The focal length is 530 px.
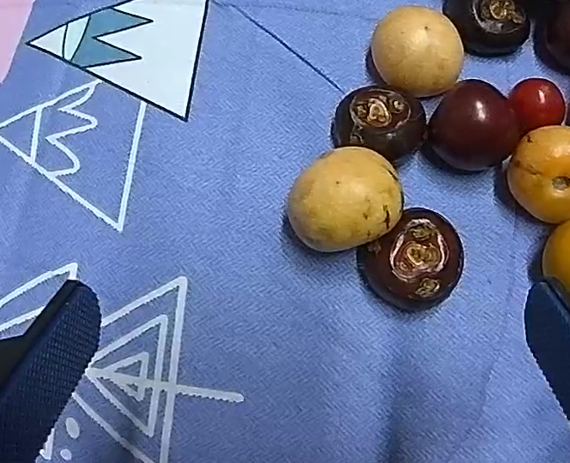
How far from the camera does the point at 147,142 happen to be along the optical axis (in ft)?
0.82

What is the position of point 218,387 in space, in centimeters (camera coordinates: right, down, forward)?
(-2.9, 6.7, 22.0)

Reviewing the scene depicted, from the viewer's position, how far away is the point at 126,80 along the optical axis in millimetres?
258

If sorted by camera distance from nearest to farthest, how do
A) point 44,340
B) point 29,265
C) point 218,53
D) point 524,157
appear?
1. point 44,340
2. point 524,157
3. point 29,265
4. point 218,53

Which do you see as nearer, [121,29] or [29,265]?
[29,265]

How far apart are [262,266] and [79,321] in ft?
0.42

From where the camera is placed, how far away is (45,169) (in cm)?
24.7

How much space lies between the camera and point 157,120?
0.25m

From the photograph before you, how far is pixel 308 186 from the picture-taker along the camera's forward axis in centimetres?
20.1

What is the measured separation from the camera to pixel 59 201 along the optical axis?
0.24 metres

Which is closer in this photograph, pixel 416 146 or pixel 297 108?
pixel 416 146

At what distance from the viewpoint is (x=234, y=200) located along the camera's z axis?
24.0 cm

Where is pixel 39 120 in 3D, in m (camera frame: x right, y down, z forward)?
(-0.131, -0.054, 0.254)

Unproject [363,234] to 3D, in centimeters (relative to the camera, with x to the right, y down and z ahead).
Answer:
(3.0, 0.1, 20.0)

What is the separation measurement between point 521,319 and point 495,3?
6.26 inches

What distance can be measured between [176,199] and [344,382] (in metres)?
0.11

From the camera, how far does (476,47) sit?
24.5 cm

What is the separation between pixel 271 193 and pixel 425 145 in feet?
0.25

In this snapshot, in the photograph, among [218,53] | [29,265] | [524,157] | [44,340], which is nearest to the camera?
[44,340]

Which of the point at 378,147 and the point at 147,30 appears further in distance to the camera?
the point at 147,30

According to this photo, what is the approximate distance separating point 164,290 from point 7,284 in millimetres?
81

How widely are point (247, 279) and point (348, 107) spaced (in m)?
0.09

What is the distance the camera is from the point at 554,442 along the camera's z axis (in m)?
0.20
